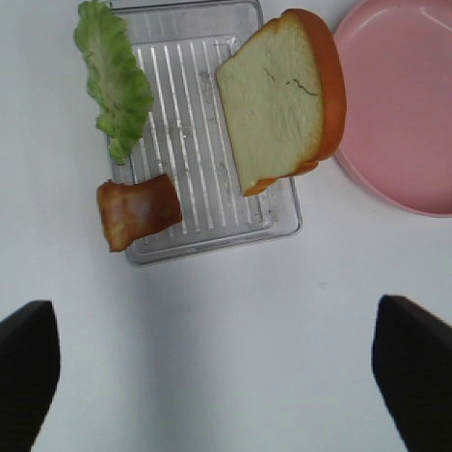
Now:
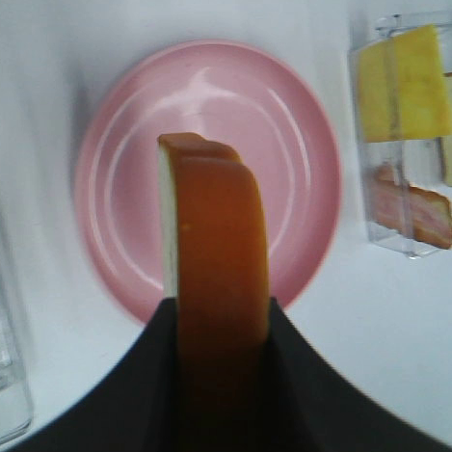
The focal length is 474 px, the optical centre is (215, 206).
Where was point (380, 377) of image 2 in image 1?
out of view
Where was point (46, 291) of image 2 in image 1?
hidden
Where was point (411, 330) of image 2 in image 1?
out of view
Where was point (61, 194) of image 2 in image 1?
hidden
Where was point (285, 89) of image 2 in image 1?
out of view
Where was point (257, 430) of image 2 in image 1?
moved
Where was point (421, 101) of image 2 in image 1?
out of view
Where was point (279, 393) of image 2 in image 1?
on the gripper
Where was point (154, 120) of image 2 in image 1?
[374, 44]
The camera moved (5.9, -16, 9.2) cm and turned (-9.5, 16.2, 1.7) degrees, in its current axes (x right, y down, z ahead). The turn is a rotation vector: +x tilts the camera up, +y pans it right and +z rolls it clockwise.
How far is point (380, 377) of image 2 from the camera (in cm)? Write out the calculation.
In image 1: out of view, so can't triangulate
Depth ≈ 45.6 cm
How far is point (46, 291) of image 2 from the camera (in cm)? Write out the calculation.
In image 1: hidden, so can't triangulate
Depth ≈ 31.2 cm
